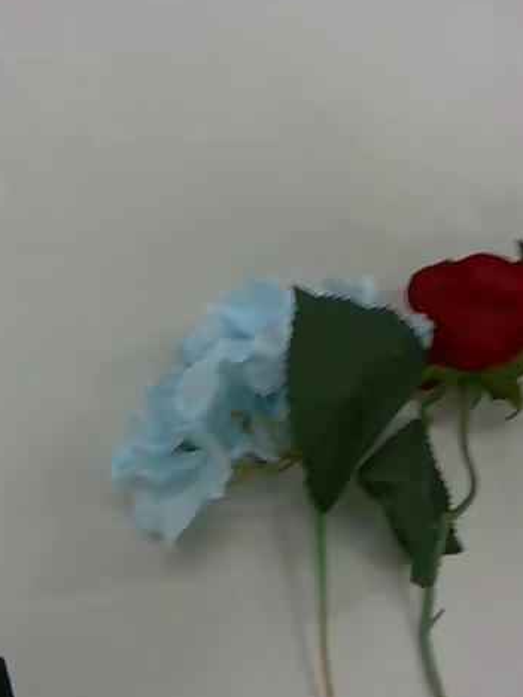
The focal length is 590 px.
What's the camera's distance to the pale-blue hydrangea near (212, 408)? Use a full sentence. From the lens, the pale-blue hydrangea near (212, 408) is about 24.1 centimeters away.
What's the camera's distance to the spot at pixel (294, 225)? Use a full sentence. From the lens, the spot at pixel (294, 225) is about 33.8 centimeters away.
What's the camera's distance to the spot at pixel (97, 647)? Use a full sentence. From the lens, the spot at pixel (97, 647) is about 27.0 centimeters away.
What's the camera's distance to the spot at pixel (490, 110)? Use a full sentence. From the lens, the spot at pixel (490, 110) is about 39.9 centimeters away.
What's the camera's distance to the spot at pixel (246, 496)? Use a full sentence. From the lens, the spot at pixel (246, 496) is about 30.5 centimeters away.
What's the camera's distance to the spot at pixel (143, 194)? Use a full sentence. From the lens, the spot at pixel (143, 194) is about 31.4 centimeters away.
